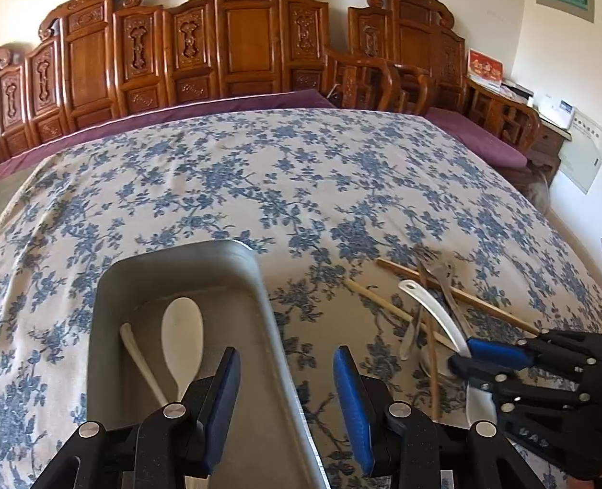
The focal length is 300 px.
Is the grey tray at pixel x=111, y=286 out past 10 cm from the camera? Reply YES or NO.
YES
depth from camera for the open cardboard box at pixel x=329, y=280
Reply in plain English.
I don't see an open cardboard box.
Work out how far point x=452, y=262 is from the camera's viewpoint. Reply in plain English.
Approximately 29.4 cm.
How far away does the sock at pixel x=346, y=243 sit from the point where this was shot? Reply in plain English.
The camera can't see the sock from here.
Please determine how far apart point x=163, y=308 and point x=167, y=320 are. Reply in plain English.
The distance is about 3.4 cm.
